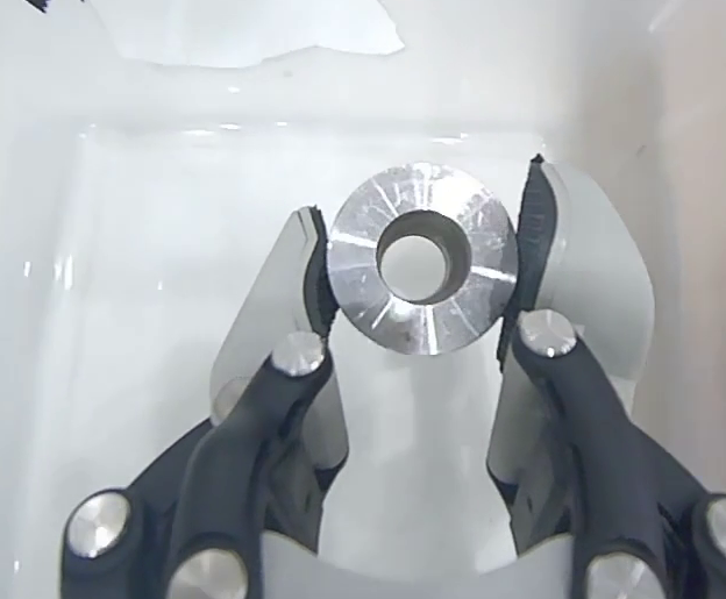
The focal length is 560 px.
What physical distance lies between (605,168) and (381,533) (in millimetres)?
133

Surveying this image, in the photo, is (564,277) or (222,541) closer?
(222,541)

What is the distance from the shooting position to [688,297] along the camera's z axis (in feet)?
0.375

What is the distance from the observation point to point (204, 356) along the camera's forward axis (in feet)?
0.635

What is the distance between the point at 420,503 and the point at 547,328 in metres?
0.116

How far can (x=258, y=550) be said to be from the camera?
0.069 m

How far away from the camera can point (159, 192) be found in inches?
7.81

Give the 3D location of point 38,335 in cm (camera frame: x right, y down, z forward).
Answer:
(-10.5, 1.1, 19.5)

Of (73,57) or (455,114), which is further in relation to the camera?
(455,114)

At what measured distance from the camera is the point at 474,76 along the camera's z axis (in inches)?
6.25

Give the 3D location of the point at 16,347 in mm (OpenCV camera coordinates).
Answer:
(-110, 14, 193)

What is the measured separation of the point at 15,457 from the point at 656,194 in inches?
7.99

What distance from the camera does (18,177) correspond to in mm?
191

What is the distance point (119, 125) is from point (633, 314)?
7.11 inches

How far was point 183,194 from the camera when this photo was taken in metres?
0.198

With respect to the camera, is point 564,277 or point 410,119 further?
point 410,119

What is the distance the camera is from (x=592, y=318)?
9.6 cm

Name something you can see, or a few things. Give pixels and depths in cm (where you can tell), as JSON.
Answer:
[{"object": "torn white label", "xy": [240, 2], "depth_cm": 12.9}, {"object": "shiny metal ring", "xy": [421, 272]}]
